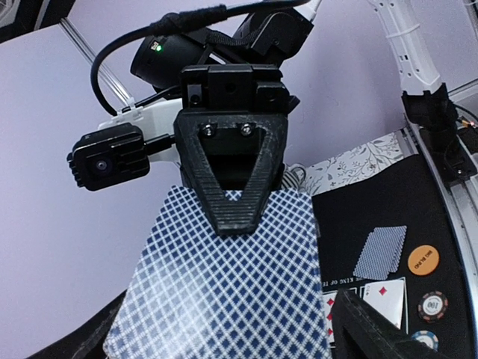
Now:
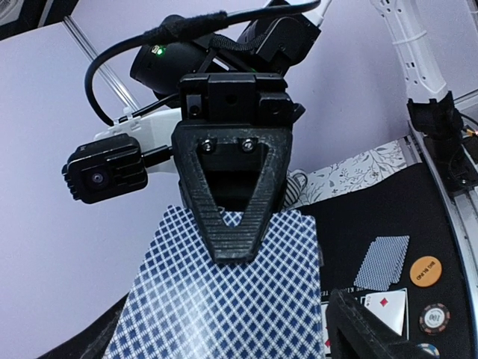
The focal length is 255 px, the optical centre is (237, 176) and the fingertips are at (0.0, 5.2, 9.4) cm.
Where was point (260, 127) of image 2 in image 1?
[257, 113]
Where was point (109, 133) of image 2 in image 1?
[113, 123]
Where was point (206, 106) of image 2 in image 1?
[206, 95]
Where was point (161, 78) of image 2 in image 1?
[160, 73]
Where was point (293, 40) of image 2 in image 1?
[287, 34]
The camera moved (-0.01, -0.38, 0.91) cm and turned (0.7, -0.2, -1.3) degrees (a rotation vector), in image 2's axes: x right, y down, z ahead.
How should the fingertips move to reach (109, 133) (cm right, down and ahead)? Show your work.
Same point in image 1: (113, 123)
Lens distortion: too large to triangulate
Depth by eye ≈ 15.6 cm
Right of the camera ≈ -8.6 cm
Down from the camera ≈ -2.9 cm
From the fingertips = (right, down, depth) - fingertips = (-8.6, -2.9, 15.6) - (0.0, 5.2, 9.4) = (-8.6, -8.1, 6.2) cm
Between the fingers? no
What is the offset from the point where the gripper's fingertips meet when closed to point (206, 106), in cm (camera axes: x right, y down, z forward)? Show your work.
Same point in image 1: (206, 95)
Lens distortion: small
With the camera's turn undone = (206, 95) rotated by (-0.7, 0.2, 1.3) degrees = (209, 98)
Shift in y = 98 - 106 = -8 px, too small to triangulate
Depth by eye ≈ 14.4 cm
Right of the camera ≈ -1.8 cm
Down from the camera ≈ -4.1 cm
From the fingertips = (right, down, depth) - fingertips = (-1.8, -4.1, 14.4) - (0.0, 5.2, 9.4) = (-1.8, -9.3, 5.0) cm
Between the fingers? no
